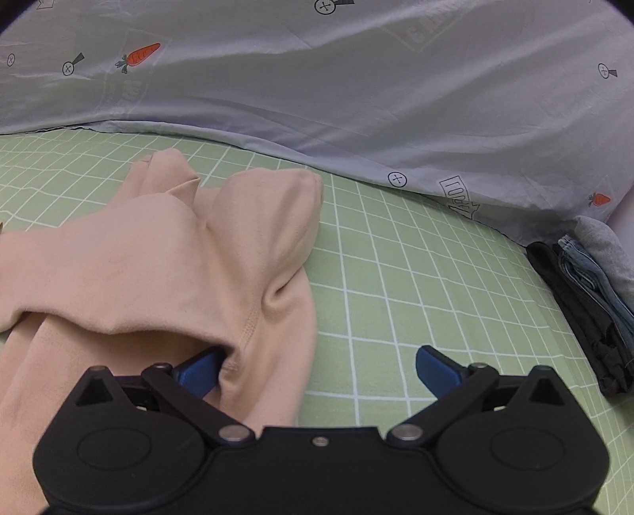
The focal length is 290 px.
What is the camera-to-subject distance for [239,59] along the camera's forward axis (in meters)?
0.318

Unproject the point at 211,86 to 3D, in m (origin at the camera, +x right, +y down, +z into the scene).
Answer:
(-0.163, -0.272, 0.342)

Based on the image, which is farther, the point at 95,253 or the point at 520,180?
the point at 520,180

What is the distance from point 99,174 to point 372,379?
1.160 ft

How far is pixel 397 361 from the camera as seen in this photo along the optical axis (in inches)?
8.16

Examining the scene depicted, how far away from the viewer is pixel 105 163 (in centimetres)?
27.3

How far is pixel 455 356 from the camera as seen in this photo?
0.228 metres

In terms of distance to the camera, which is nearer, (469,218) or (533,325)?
(533,325)

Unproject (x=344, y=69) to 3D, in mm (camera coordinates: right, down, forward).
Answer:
(30, -288, 341)

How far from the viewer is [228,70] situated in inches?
12.91

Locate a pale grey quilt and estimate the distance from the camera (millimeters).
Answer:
(357, 98), 372 millimeters

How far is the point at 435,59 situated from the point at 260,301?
40.4 cm

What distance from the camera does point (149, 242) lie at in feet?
0.510

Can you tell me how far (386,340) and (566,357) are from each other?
0.287 m

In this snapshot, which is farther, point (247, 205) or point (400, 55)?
point (400, 55)

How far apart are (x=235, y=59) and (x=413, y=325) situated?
40.3cm

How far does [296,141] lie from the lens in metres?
0.414

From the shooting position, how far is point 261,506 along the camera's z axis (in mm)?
37
